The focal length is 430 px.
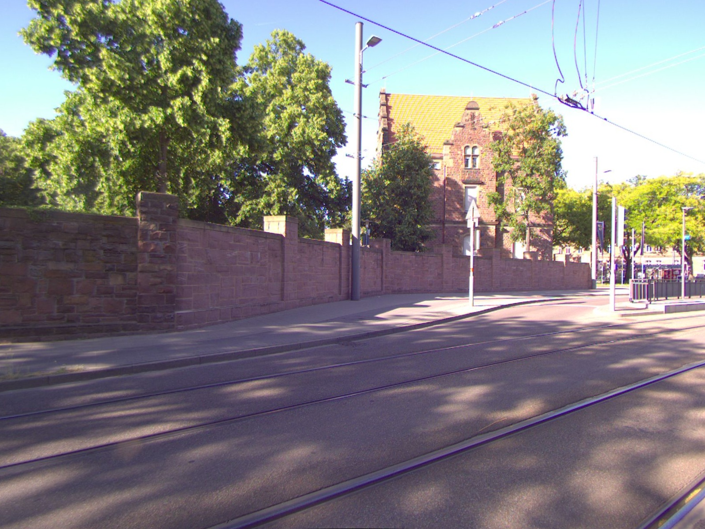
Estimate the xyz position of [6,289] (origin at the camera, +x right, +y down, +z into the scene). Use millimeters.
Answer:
(-6116, 427, 7785)

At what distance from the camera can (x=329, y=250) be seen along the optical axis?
16096 millimetres

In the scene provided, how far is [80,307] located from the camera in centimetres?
834

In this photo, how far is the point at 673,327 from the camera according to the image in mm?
11400

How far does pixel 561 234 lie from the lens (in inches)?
2553

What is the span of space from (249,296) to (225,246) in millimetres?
1593

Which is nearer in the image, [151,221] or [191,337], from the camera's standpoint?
[191,337]

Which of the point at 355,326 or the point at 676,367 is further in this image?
the point at 355,326

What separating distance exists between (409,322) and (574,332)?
3.99 metres

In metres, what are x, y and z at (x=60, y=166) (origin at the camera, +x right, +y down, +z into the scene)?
(-9.91, -3.19, 14.92)

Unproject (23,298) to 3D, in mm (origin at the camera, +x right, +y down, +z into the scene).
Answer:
(-5901, 581, 7884)

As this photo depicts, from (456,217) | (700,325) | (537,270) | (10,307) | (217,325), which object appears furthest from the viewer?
(456,217)

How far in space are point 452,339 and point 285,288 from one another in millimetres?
5716

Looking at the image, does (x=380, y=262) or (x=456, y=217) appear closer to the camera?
(x=380, y=262)

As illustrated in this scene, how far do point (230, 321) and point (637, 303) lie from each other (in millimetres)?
15824

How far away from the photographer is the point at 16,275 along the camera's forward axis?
783cm

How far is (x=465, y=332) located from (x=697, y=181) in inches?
2130

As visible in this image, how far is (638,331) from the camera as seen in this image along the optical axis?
35.2ft

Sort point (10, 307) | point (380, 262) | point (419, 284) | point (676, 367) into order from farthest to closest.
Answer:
point (419, 284), point (380, 262), point (10, 307), point (676, 367)

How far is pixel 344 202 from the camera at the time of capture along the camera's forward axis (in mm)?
35024

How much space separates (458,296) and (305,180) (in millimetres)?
18408

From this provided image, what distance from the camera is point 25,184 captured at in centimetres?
6020

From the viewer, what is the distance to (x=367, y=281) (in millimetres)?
19636
